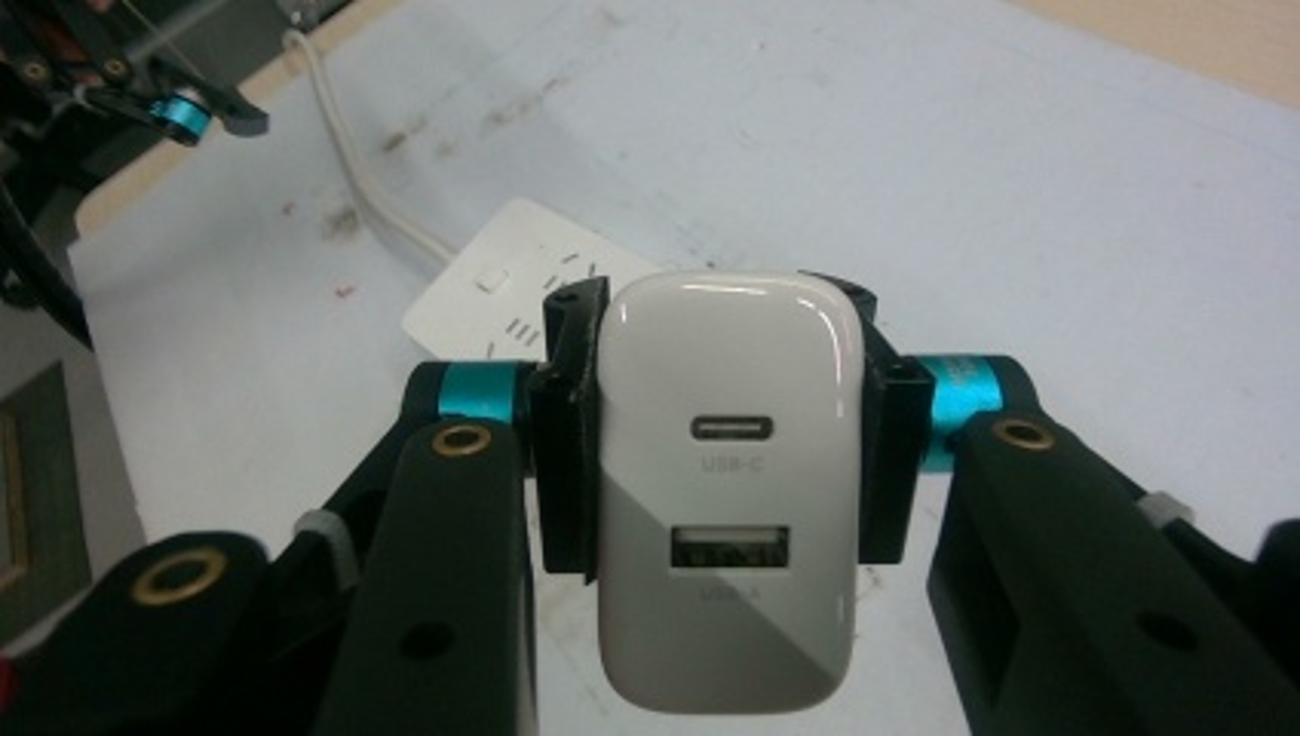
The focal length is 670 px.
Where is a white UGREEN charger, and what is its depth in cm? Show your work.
Position in the image: (728, 369)
Edge pixels: (602, 493), (856, 493)
Size in the image = 856 - 602 = 254 px
Actual size ≈ 3.3 cm
Distance = focal length × actual size / size in the image = 670 × 3.3 / 254 = 8.7 cm
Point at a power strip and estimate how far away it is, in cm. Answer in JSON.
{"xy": [535, 253], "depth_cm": 30.3}
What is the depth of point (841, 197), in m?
0.308
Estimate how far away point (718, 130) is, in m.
0.349
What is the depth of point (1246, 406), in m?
0.223
